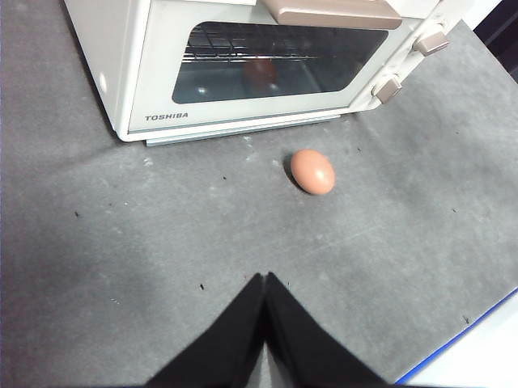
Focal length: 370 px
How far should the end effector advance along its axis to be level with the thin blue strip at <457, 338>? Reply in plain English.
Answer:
Looking down the gripper's axis, the fingertips are behind the thin blue strip at <457, 338> by 22.9 cm.
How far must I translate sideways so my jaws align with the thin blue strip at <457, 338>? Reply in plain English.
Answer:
The left-right offset of the thin blue strip at <457, 338> with respect to the end effector is 21.7 cm to the right.
